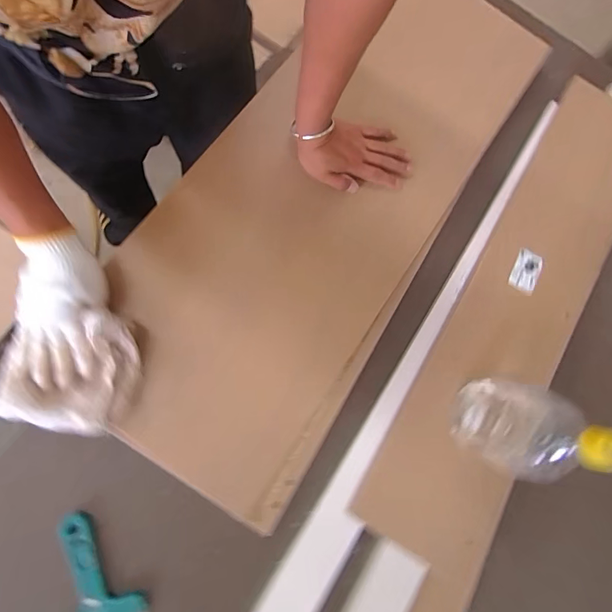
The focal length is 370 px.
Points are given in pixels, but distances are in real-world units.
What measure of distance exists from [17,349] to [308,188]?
0.451 metres

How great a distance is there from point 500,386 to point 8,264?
110.6 centimetres

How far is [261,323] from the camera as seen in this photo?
1.772 ft

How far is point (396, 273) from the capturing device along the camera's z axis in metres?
0.578

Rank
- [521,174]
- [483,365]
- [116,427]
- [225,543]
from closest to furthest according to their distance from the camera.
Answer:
[116,427], [225,543], [483,365], [521,174]

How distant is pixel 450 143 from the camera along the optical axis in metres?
0.621

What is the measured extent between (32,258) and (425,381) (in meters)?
0.529

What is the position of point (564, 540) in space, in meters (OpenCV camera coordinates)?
(0.345, 0.314, 0.546)

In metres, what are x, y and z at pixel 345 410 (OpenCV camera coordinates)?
(0.055, 0.149, 0.551)

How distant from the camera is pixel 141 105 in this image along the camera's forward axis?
55.3cm

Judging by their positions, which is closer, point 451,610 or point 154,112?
point 451,610

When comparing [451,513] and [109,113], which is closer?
[451,513]

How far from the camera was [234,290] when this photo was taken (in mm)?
538

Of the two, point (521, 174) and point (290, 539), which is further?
point (521, 174)

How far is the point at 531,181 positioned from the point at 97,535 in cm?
79.7

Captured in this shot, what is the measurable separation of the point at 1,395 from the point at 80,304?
0.488 ft

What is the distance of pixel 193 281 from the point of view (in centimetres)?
52.1

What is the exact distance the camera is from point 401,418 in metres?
0.535

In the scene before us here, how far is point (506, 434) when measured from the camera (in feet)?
1.515

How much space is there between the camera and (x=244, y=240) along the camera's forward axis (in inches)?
21.47

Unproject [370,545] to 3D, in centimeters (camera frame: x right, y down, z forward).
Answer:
(8.0, 30.4, 49.5)

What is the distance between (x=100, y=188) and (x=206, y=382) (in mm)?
517

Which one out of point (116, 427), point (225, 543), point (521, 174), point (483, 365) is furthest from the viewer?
point (521, 174)
